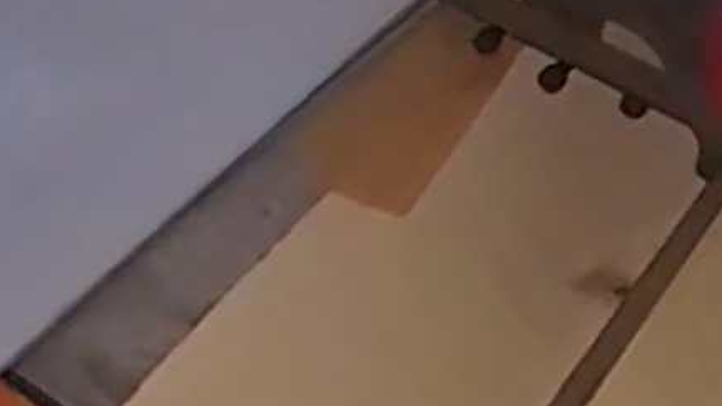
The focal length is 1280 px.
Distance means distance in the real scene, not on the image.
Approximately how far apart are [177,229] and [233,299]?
41 millimetres

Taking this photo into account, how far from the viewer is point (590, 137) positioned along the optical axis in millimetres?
520

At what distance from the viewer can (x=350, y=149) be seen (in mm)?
520

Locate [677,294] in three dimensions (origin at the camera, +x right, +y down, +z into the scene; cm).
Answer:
(11.4, 3.3, 45.8)

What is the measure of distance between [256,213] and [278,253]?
0.069 feet

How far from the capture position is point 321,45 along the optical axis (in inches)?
21.87

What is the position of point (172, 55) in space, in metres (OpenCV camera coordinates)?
(-0.079, -0.062, 0.540)

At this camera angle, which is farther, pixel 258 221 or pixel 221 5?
pixel 221 5

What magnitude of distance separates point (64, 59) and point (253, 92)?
0.079 meters

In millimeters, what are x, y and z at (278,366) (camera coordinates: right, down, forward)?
(-29, 58, 452)

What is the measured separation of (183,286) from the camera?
0.470 m

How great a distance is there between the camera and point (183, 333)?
461 mm

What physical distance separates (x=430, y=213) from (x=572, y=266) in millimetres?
59

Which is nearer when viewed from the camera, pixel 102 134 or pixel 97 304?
pixel 97 304

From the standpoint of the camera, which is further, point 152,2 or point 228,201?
point 152,2

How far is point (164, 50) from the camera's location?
540 mm

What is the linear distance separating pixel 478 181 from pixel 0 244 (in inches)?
7.69

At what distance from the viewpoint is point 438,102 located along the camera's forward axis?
541mm

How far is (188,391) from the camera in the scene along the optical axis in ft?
1.460

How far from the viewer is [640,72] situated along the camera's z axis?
1.383 feet

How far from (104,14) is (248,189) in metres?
0.110
